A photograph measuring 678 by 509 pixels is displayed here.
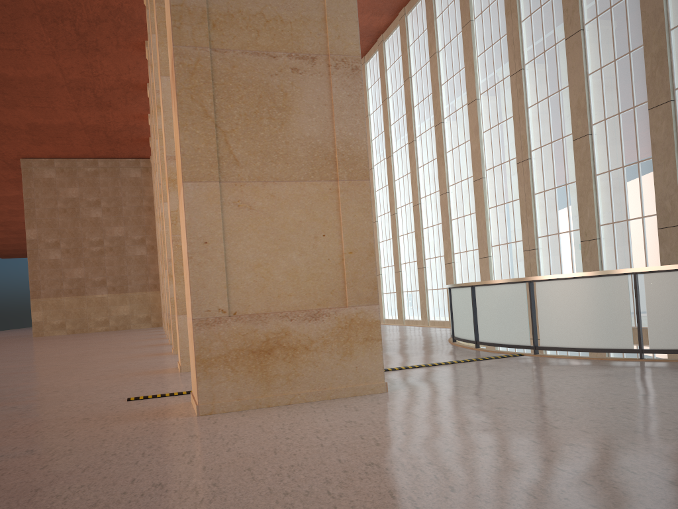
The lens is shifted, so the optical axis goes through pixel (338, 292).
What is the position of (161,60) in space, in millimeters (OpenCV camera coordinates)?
(-4603, -6009, 15170)

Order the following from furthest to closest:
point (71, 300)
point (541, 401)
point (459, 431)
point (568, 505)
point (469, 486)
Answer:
point (71, 300), point (541, 401), point (459, 431), point (469, 486), point (568, 505)

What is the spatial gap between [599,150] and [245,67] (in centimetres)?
1430

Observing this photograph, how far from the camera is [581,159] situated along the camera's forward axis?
20.0m

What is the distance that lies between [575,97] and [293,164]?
1456 cm

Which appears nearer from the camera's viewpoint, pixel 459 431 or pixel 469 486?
pixel 469 486

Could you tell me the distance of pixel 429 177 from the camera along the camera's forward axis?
31.0 meters

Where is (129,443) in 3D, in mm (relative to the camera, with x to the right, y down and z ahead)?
(-2610, 1868, 7298)

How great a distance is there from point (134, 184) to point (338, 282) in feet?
182

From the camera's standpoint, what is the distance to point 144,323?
59755 mm

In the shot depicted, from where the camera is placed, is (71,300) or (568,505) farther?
(71,300)

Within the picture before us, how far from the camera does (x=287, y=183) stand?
933 centimetres

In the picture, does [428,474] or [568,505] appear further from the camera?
[428,474]

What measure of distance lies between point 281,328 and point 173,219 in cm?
727

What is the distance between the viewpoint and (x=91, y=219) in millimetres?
58546

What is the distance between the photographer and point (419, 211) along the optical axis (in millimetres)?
32175

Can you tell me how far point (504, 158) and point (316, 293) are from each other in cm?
1760

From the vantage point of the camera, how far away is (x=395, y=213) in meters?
35.3

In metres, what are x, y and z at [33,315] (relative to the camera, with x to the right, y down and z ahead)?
(-29.61, 2.21, 56.77)

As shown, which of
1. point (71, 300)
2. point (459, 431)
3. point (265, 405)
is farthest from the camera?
point (71, 300)

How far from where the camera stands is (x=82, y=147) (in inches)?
2146

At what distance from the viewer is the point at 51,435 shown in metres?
8.16

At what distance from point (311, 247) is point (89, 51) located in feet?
106
